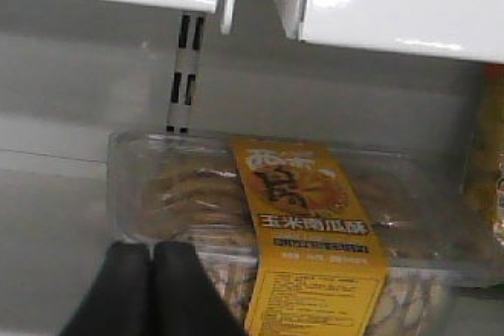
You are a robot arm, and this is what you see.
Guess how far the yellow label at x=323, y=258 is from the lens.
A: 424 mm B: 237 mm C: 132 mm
A
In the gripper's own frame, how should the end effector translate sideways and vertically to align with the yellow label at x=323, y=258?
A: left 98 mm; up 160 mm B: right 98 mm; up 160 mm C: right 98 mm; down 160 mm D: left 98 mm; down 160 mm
C
